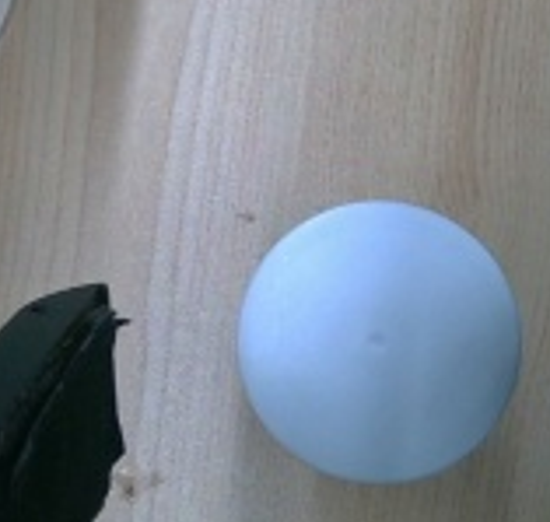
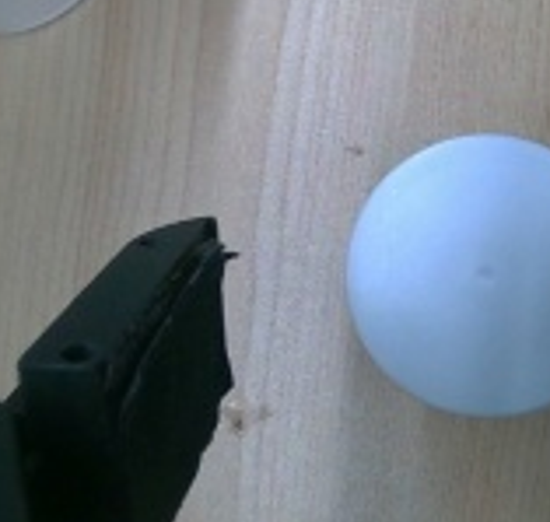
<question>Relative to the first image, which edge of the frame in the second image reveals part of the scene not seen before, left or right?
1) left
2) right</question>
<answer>1</answer>
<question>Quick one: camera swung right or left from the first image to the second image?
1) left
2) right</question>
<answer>1</answer>
